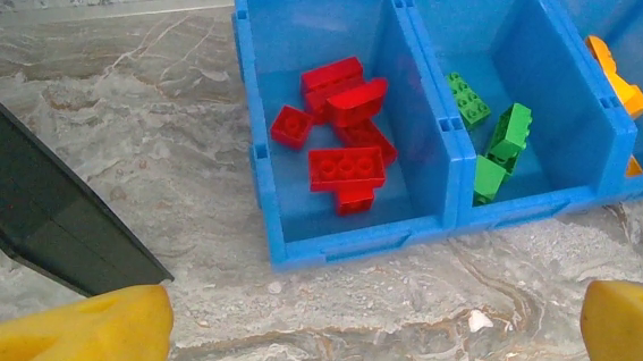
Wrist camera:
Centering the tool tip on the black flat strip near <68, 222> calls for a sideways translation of 15.6 centimetres left.
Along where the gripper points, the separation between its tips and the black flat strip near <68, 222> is 11.5 centimetres.
